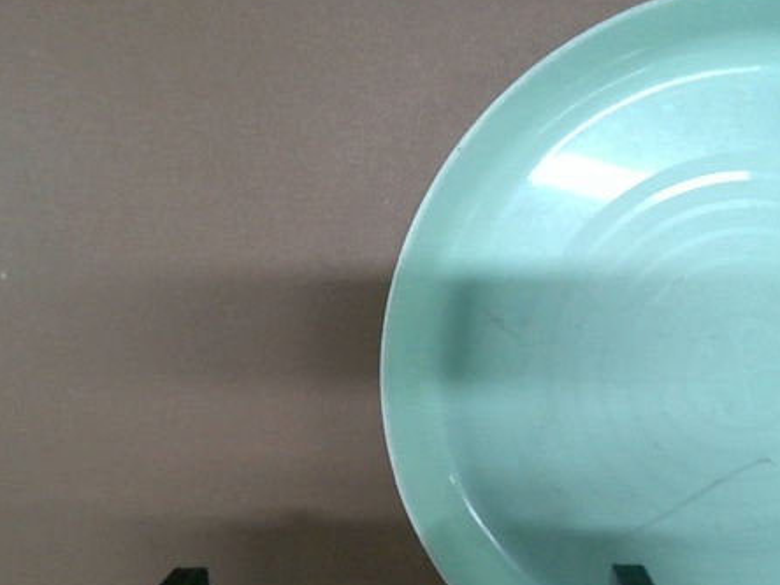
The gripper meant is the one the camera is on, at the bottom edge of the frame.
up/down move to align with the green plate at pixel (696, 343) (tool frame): 56 mm up
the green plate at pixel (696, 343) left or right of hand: right
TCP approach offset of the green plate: 17 mm
